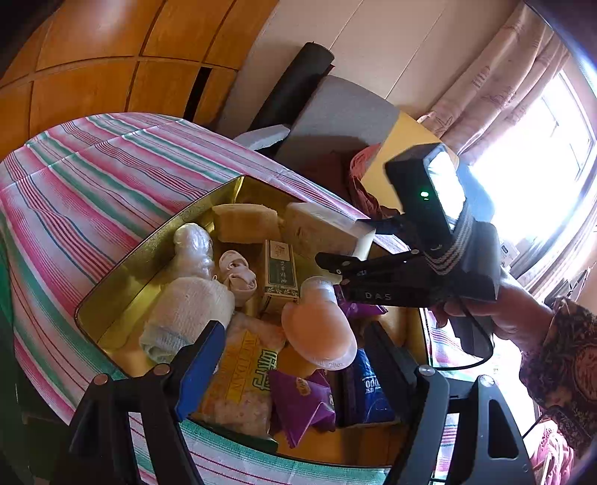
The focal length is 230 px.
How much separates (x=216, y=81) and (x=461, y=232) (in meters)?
1.221

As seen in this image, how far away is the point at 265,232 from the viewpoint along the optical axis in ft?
0.776

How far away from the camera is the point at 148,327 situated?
0.120 metres

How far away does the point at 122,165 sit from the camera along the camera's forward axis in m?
0.263

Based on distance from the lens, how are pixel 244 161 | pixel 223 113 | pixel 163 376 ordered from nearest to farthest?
1. pixel 163 376
2. pixel 244 161
3. pixel 223 113

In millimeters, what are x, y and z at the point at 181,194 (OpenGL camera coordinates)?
(-155, 90, -280)

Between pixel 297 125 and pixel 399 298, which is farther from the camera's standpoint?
pixel 297 125

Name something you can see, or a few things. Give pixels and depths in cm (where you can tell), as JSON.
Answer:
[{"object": "gold tin", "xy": [156, 238], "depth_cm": 16.0}, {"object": "beige barcoded box", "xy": [321, 228], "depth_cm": 23.2}, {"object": "green box", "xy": [280, 272], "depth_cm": 21.1}, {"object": "tan sponge", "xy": [244, 224], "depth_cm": 22.6}, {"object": "bright window", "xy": [541, 149]}]

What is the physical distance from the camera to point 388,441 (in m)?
0.158

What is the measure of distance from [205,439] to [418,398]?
0.451ft

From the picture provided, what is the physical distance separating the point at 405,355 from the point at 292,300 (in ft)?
0.410

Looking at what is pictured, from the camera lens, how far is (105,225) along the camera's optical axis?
188 mm

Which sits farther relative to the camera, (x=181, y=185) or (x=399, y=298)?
(x=181, y=185)

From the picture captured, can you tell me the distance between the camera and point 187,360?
0.077 m

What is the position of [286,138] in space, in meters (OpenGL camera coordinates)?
(-0.029, 0.540, -0.918)

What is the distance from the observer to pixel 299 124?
0.880 meters

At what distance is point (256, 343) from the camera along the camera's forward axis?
0.161 m

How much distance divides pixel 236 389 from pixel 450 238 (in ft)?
0.549
